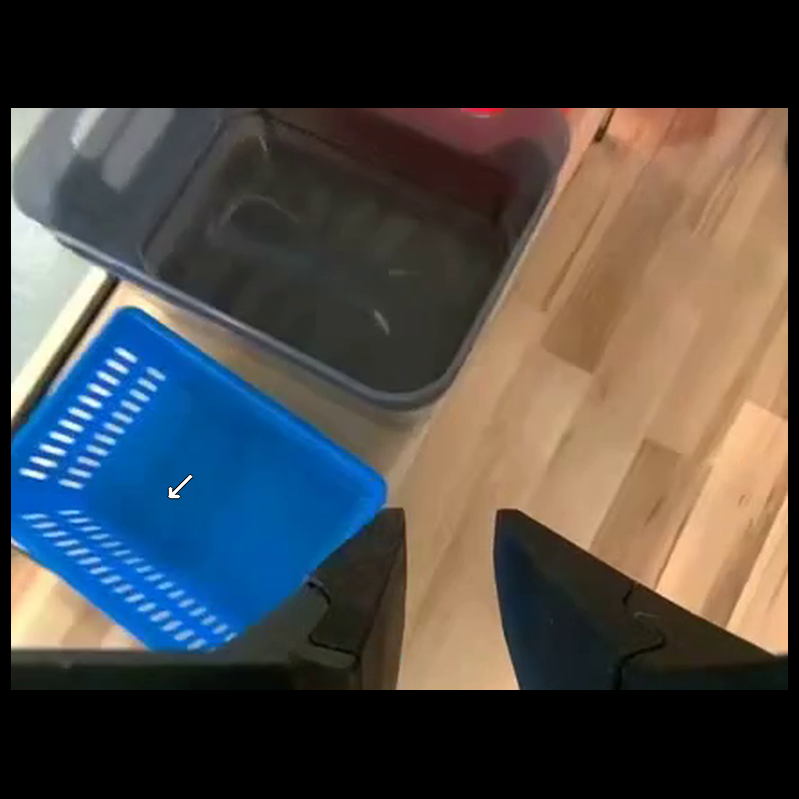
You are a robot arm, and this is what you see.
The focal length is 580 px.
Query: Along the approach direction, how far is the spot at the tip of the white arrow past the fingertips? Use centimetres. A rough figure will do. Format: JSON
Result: {"answer_cm": 19}
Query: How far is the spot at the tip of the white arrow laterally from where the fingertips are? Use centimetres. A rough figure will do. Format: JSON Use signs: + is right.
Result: {"right_cm": -14}
